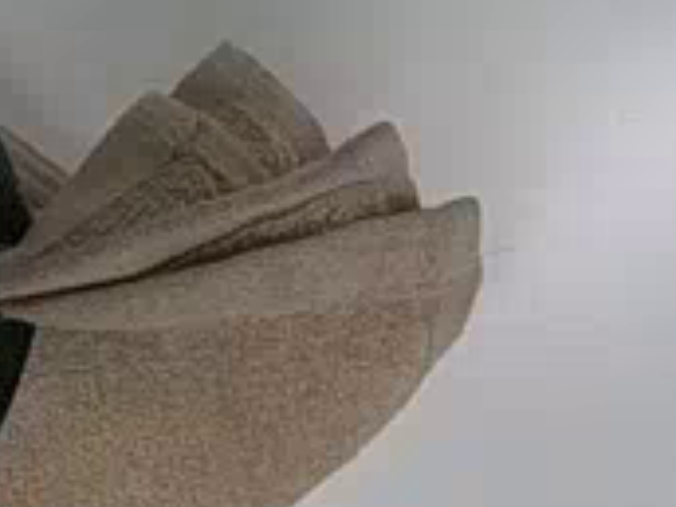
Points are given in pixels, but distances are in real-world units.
The estimated distance from point 560,343 to point 575,446 is 5.0 cm.
Point 607,17 sits 32.1 cm from the camera.
For point 56,68 versus point 666,29, closer to the camera is point 56,68.
As the crow flies, point 544,218 to point 398,442 is 10.3 cm.
The camera sees point 544,218 at a depth of 33.1 cm.
Point 560,343 lies at roughly 34.9 cm from the camera.
Along the camera's viewing axis, point 575,446 is 36.6 cm out.
